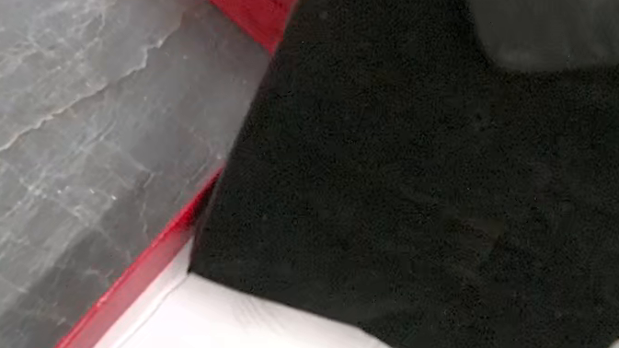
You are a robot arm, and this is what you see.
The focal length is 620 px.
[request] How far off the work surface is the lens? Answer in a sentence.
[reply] It's 143 mm up.
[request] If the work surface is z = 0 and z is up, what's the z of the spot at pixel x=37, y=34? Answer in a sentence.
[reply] It's 0 mm up.
